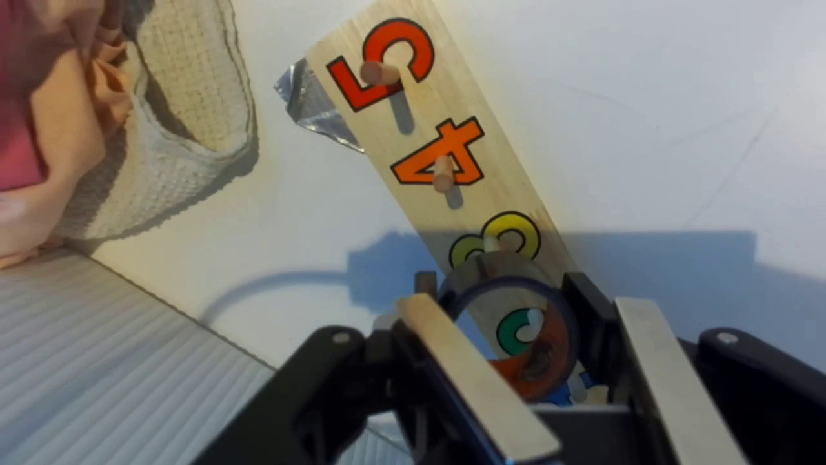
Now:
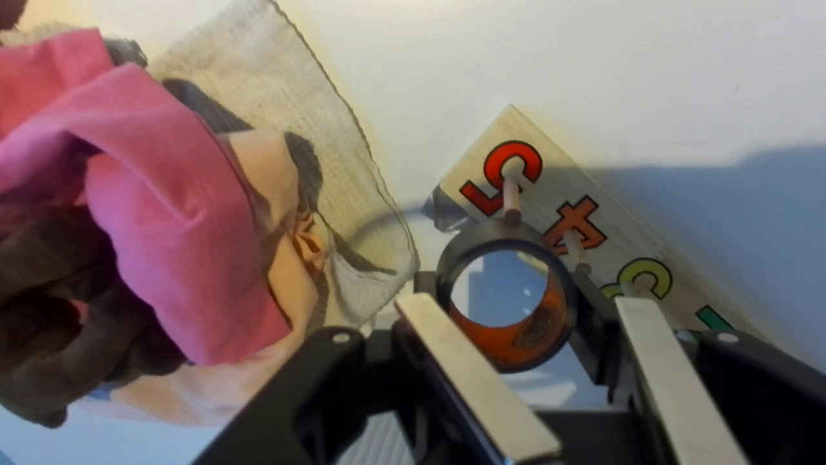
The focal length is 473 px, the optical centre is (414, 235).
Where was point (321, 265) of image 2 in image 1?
[121, 116]
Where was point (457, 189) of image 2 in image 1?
[325, 64]
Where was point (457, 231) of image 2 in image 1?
[314, 128]
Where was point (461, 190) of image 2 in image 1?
[328, 66]
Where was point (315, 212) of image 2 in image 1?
[131, 41]
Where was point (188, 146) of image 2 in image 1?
out of view
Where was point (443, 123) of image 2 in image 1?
out of view
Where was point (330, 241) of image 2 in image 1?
[140, 83]
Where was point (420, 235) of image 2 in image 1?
[267, 119]
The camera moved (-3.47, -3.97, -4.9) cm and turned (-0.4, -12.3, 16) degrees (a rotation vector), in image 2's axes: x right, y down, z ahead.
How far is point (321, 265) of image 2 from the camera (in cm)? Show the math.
Same point in image 1: (121, 116)
Lens distortion: small
Without the rotation = (121, 116) rotated by (0.4, 12.3, -16) degrees = (227, 189)
Disparity in x = 227 - 321 = -94 px
Pixels from centre = 227 - 414 = -187 px
Depth = (focal length * move right - pixels from centre * move ahead) / disparity = (473 * (-3.47) - (-187) * (-4.9)) / (-94) = (-1641.31 - 916.3) / (-94) = -2557.61 / (-94) = 27.2 cm
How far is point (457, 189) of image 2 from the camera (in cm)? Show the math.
Same point in image 1: (325, 64)
Lens distortion: small
Without the rotation = (325, 64) rotated by (0.4, 12.3, -16) degrees = (383, 81)
Disparity in y = 81 - 189 = -108 px
Pixels from centre = 81 - 235 = -154 px
Depth = (focal length * move down - pixels from centre * move ahead) / disparity = (473 * (-3.97) - (-154) * (-4.9)) / (-108) = (-1877.81 - 754.6) / (-108) = -2632.41 / (-108) = 24.4 cm
